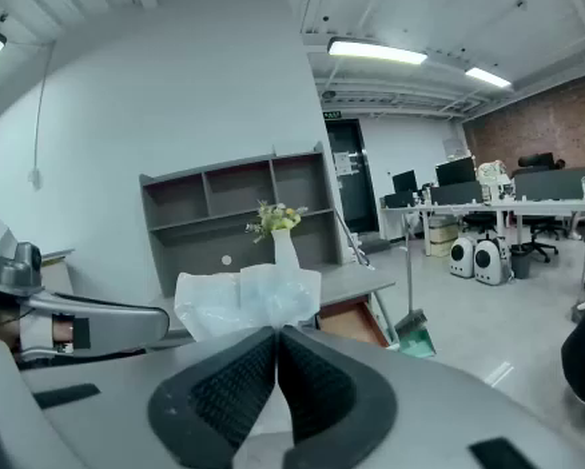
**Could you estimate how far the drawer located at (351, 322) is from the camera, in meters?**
I'd estimate 0.693 meters.

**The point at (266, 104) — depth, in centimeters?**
Around 97.1 centimeters.

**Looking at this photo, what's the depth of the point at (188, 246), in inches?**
Roughly 37.5 inches from the viewpoint.

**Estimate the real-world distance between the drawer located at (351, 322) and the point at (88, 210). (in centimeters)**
roughly 145.1 centimeters

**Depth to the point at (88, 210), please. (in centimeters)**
Estimated at 82.1 centimeters.

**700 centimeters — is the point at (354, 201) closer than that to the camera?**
Yep

